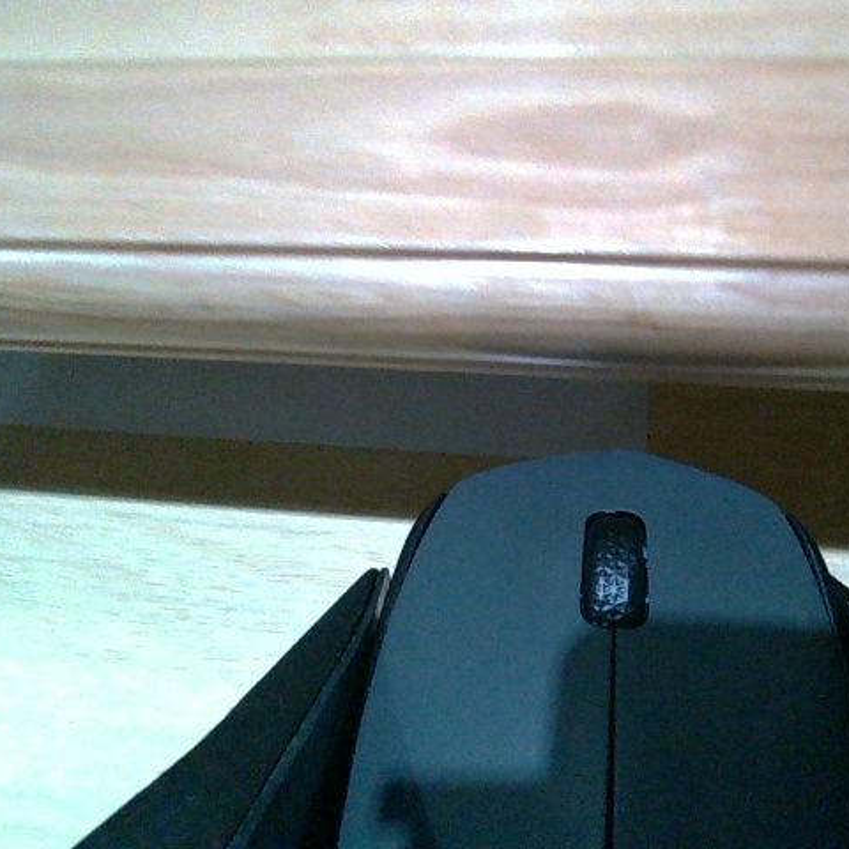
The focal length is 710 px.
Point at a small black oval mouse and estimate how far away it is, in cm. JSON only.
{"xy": [611, 667], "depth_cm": 7.9}
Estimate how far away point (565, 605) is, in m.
0.08
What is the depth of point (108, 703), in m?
0.14
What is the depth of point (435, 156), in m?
0.10
